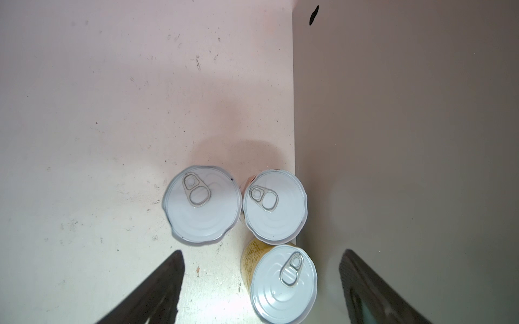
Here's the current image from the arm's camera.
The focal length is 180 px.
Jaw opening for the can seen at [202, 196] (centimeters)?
Approx. 7cm.
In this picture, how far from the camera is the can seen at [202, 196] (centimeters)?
Approx. 18cm.
